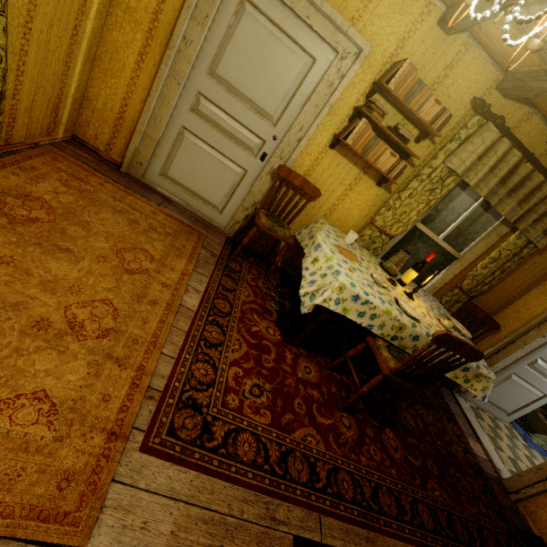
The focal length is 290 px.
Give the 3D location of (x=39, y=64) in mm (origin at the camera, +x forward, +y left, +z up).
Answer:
(2157, 1769, 1583)

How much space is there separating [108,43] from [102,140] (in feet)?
2.87

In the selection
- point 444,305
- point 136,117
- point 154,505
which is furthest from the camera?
point 444,305

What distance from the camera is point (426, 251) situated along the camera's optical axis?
3692 millimetres

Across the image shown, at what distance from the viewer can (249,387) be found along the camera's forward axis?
205cm

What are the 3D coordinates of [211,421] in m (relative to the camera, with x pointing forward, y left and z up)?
(1.70, 0.37, -0.87)

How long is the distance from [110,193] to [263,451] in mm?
2567

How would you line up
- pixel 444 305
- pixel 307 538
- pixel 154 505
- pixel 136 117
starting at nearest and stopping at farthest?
pixel 154 505 < pixel 307 538 < pixel 136 117 < pixel 444 305

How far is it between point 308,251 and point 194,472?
1.86 meters

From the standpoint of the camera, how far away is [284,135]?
9.91 feet

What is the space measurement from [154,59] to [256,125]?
1.08 meters

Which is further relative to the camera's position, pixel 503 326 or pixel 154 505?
pixel 503 326

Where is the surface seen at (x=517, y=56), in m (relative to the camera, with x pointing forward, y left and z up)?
(2.34, -2.02, 1.80)

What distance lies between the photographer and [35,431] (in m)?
1.22

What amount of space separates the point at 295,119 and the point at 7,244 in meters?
2.61

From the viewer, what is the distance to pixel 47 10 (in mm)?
1975

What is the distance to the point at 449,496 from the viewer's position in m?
2.47

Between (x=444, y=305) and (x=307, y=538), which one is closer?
(x=307, y=538)

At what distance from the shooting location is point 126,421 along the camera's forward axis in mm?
1444

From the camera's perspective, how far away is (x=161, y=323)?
1999 millimetres

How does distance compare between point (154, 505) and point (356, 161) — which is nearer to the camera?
point (154, 505)

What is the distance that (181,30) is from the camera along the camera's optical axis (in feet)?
8.23

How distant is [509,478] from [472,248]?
2581mm
